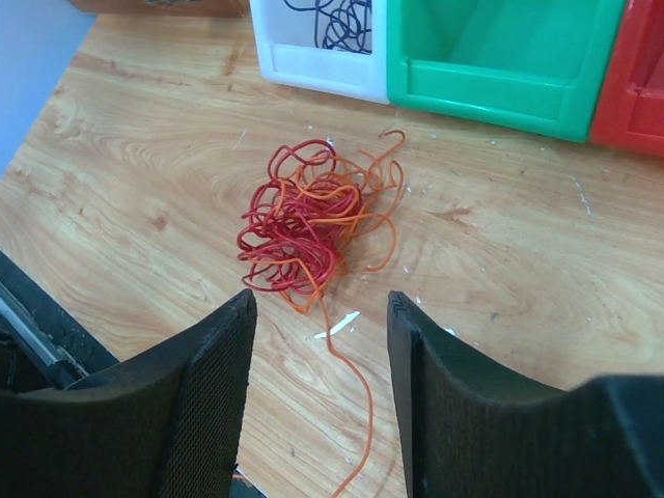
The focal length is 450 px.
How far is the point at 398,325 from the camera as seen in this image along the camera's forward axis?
117mm

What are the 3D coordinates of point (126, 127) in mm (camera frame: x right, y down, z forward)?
(-223, -132, 483)

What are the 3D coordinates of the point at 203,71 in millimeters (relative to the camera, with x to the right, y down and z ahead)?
(-129, -179, 448)

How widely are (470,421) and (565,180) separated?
229 millimetres

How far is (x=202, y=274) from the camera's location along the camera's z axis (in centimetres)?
35.6

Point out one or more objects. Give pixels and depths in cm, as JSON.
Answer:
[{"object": "green bin", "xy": [496, 88], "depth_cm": 23.8}, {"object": "white bin", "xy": [320, 64], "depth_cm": 31.2}]

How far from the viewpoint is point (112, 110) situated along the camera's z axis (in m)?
0.51

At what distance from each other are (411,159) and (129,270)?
0.27 m

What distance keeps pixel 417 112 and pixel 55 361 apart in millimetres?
387

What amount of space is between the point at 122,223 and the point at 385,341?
0.966ft

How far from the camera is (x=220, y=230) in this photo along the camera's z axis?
362 millimetres

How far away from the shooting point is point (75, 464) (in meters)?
0.05

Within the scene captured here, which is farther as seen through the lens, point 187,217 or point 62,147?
point 62,147

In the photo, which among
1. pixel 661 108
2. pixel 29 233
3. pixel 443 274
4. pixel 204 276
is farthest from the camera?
pixel 29 233

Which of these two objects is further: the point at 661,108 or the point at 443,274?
the point at 443,274

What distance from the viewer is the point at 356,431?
256 mm

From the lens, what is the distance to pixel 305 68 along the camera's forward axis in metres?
0.32

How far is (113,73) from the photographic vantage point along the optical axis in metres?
0.54
